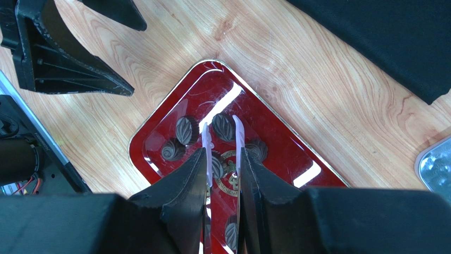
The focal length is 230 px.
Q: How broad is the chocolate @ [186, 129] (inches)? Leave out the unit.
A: 1.0
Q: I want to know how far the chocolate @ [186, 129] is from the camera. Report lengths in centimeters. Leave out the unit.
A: 26.3
